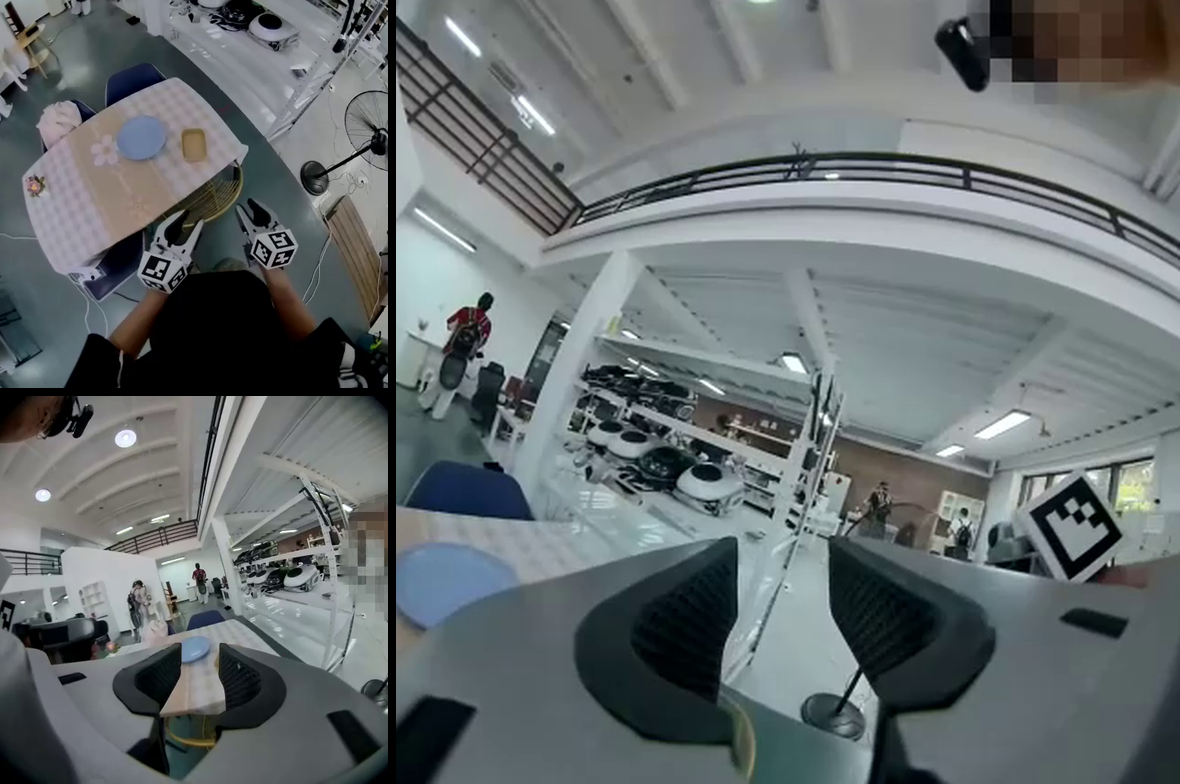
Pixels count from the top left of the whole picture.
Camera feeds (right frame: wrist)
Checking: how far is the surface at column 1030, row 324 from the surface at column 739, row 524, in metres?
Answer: I get 2.493 metres.
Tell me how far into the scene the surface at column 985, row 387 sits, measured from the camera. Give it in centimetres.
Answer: The depth is 277.9 centimetres.
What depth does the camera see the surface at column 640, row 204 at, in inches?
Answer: Roughly 115.7 inches from the viewpoint.
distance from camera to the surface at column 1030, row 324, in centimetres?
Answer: It's roughly 171.0 centimetres from the lens.
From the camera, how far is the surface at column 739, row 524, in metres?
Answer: I'd say 1.371 metres.
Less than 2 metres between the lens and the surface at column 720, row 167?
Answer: No.
